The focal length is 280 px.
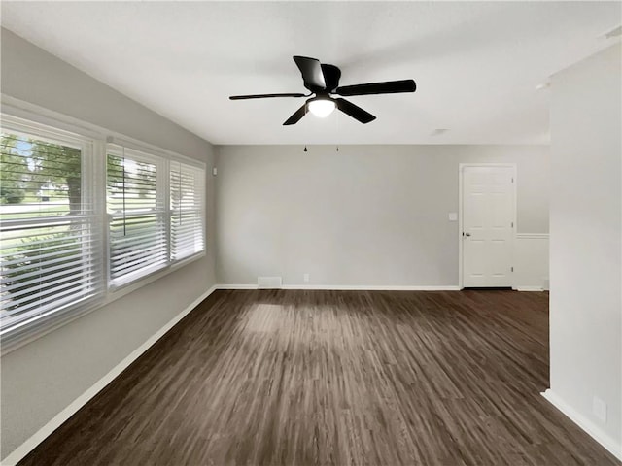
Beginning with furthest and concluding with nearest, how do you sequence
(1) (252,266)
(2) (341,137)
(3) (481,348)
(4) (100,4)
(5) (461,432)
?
(1) (252,266), (2) (341,137), (3) (481,348), (5) (461,432), (4) (100,4)

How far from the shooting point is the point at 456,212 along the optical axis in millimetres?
4801

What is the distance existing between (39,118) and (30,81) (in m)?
0.23

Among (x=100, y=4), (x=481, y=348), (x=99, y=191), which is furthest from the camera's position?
(x=481, y=348)

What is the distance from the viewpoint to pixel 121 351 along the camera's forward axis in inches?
98.7

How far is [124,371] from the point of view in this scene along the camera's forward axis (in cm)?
246

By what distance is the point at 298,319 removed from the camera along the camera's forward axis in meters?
3.61

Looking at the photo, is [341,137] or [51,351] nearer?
[51,351]

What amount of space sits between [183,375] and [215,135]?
122 inches

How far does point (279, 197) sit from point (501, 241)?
3849mm

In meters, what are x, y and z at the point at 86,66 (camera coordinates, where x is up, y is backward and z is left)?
(1.18, -2.01, 1.59)

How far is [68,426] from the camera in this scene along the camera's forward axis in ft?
6.05

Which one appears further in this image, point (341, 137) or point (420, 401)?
point (341, 137)

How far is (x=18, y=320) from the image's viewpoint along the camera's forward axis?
64.2 inches

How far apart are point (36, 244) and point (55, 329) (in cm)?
58

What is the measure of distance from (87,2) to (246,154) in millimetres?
3430

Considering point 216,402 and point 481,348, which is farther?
point 481,348

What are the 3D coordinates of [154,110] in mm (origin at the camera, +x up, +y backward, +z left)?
(1281, -2951, 1636)

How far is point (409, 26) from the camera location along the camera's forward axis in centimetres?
157

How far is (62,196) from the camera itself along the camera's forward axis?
6.36 feet

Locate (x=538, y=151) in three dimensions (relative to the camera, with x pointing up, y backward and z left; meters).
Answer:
(1.38, -4.80, -3.86)

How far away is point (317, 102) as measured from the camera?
1.98 metres

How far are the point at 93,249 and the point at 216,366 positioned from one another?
1403 millimetres
